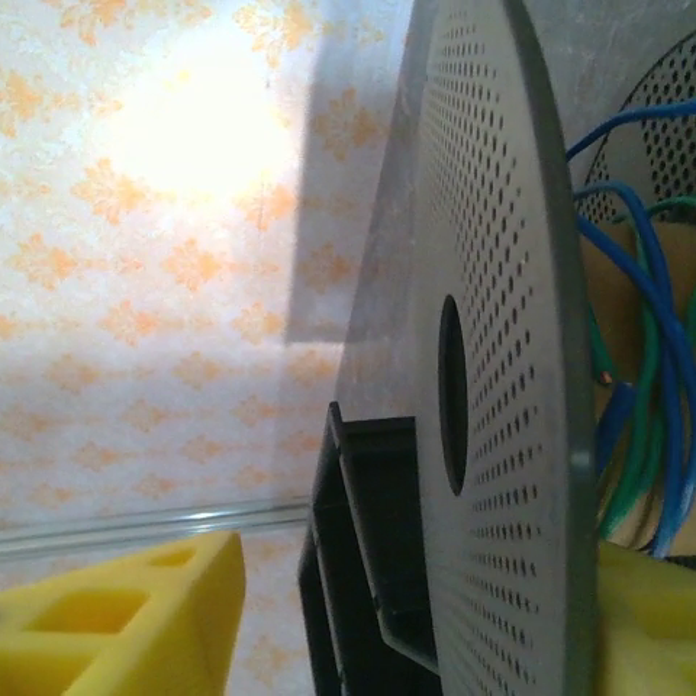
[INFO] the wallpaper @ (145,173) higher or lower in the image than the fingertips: Higher.
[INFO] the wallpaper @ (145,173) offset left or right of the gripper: Left by 190 millimetres.
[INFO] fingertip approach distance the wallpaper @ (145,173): 400 millimetres.
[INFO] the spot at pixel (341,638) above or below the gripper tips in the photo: Below.
